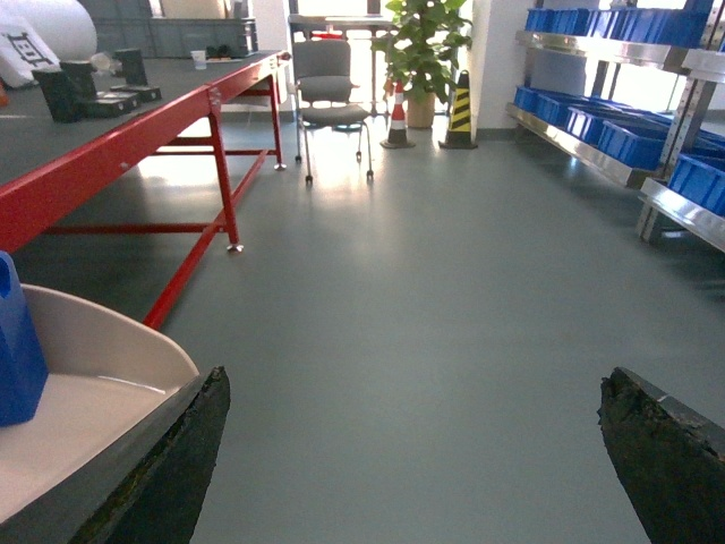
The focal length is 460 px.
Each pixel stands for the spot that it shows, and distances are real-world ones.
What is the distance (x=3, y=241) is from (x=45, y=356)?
2.435ft

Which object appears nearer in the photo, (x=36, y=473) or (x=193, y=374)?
(x=36, y=473)

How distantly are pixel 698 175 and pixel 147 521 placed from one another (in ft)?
8.210

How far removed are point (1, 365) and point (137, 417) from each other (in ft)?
0.225

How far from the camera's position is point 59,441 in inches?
8.92

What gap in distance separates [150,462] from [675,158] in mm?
2759

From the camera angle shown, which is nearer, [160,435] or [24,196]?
[160,435]

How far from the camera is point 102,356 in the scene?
0.855ft

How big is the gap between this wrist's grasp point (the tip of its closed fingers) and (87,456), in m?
0.197

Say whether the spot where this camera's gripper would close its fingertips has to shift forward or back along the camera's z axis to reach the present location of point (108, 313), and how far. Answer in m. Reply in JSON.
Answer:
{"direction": "forward", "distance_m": 0.161}

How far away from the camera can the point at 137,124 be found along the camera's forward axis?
4.182 feet

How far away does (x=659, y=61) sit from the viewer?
2.143 m

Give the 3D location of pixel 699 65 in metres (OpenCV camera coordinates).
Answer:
(1.454, -0.962, 1.978)

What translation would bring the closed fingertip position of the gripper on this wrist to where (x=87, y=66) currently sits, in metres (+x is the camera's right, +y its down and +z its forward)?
(-0.860, -0.677, 1.253)

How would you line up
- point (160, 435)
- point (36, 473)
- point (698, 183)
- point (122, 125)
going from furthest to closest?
point (698, 183) → point (122, 125) → point (36, 473) → point (160, 435)

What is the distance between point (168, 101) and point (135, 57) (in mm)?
442

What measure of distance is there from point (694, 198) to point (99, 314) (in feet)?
7.974

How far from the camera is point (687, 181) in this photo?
2.070m

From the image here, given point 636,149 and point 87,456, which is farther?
point 636,149

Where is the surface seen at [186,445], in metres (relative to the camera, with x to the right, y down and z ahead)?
(-0.032, 0.029, 0.079)

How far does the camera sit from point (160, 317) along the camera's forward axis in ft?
5.396

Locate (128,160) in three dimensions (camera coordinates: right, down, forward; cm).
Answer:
(-65.8, -33.5, 122.9)

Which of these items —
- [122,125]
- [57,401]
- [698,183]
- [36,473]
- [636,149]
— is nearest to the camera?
[36,473]

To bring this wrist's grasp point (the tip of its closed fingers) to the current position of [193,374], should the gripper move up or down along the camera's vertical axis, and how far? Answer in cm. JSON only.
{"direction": "down", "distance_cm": 2.9}

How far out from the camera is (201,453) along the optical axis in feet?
0.280

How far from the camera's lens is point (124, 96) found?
1.416m

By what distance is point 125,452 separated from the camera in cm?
7.2
